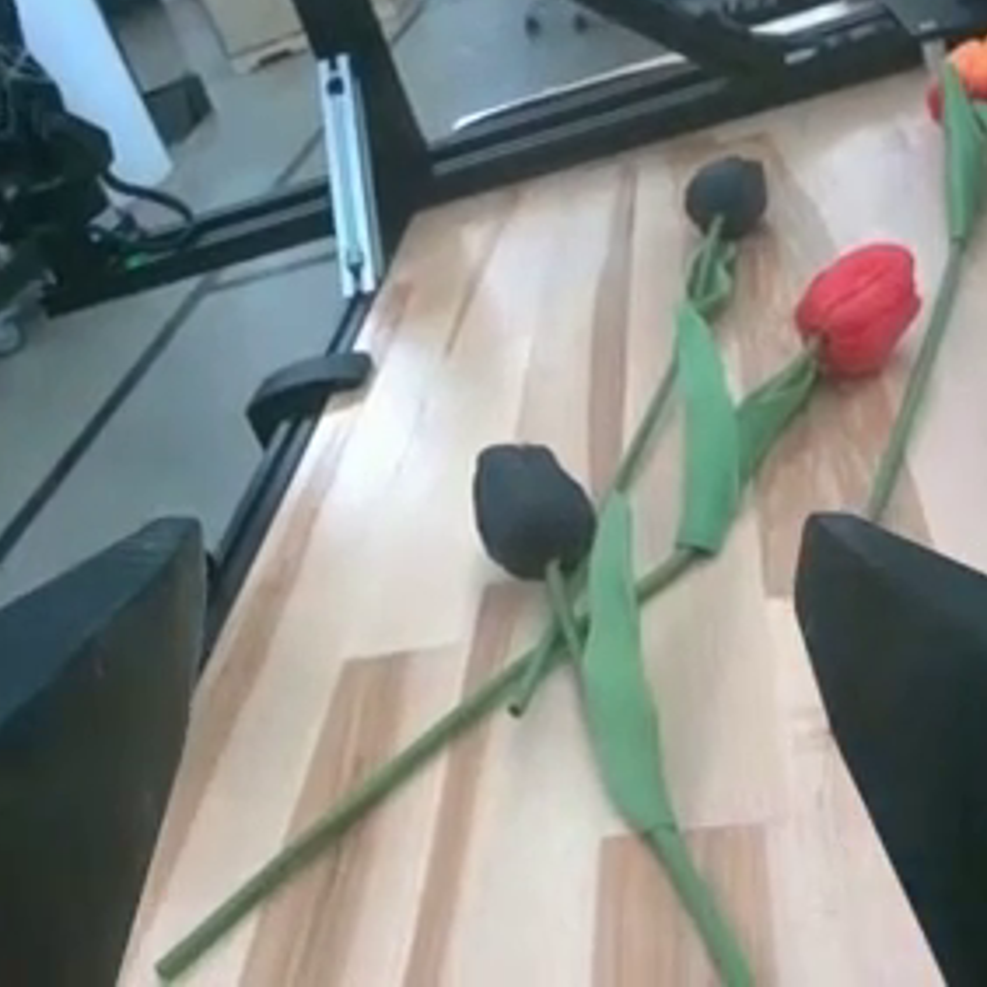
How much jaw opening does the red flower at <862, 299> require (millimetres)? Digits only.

44

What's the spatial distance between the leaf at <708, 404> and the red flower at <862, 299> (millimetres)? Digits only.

64

